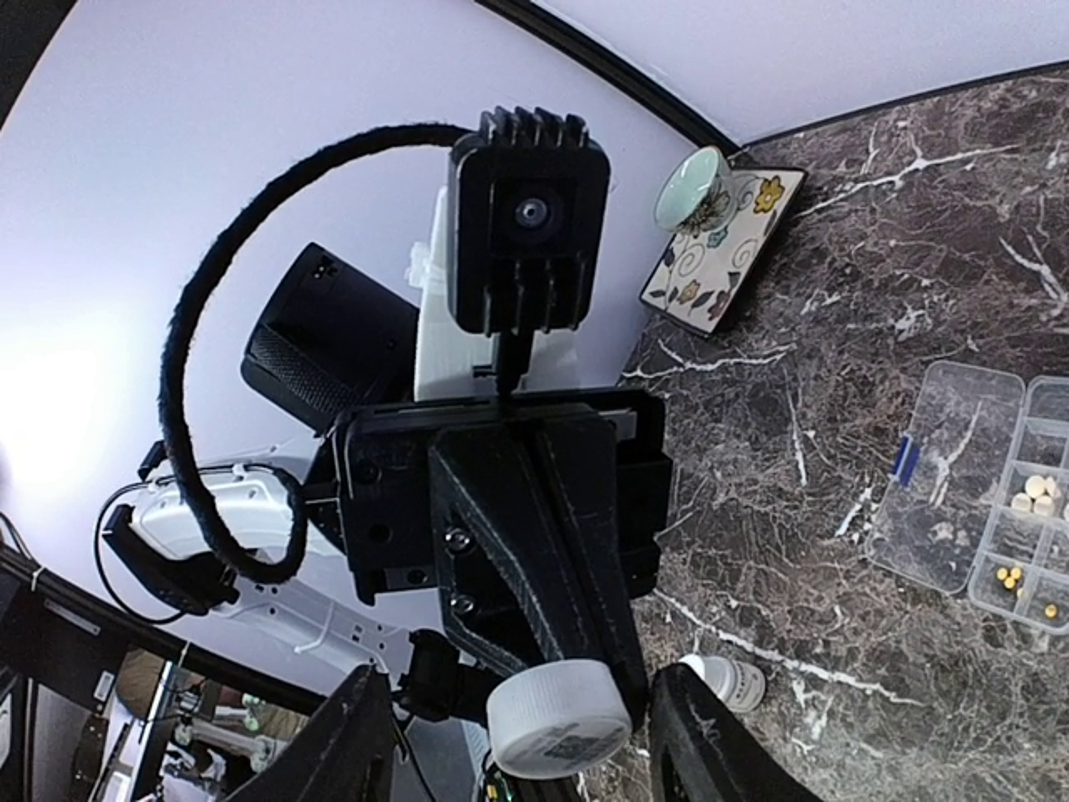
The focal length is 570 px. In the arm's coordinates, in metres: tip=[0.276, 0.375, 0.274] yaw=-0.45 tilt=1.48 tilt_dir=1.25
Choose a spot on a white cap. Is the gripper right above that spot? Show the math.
White cap: pixel (558, 719)
Where the gripper would land: (520, 693)
Gap right in the image: about 0.008 m
Gap up in the image: about -0.008 m
Image right, in the arm's axes = (cos(yaw), sin(yaw)) = (cos(-0.45), sin(-0.45)) = (0.900, -0.435)
Image up, in the arm's axes = (-sin(yaw), cos(yaw)) = (0.435, 0.900)
Move = gap right * image right + gap up * image up = 0.008 * (0.900, -0.435) + (-0.008) * (0.435, 0.900) = (0.004, -0.011) m
Target = tip + move = (0.276, 0.375) + (0.004, -0.011) = (0.280, 0.364) m
Length of the move = sqrt(0.004^2 + (-0.011)^2) = 0.012 m
Lined up (within 0.02 m)? 0.012 < 0.02, so yes
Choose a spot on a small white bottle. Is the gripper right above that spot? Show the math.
Small white bottle: pixel (737, 684)
Where the gripper would land: (520, 693)
Gap right in the image: about -0.114 m (measured in the arm's xy plane; from this camera angle, the point appears right of the landing spot)
Gap up in the image: about 0.109 m
Image right, in the arm's axes = (cos(yaw), sin(yaw)) = (cos(-0.45), sin(-0.45)) = (0.900, -0.435)
Image up, in the arm's axes = (-sin(yaw), cos(yaw)) = (0.435, 0.900)
Move = gap right * image right + gap up * image up = -0.114 * (0.900, -0.435) + 0.109 * (0.435, 0.900) = (-0.055, 0.148) m
Target = tip + move = (0.276, 0.375) + (-0.055, 0.148) = (0.221, 0.523) m
Length of the move = sqrt((-0.055)^2 + 0.148^2) = 0.158 m
Lined up (within 0.02 m)? 0.158 >= 0.02, so no
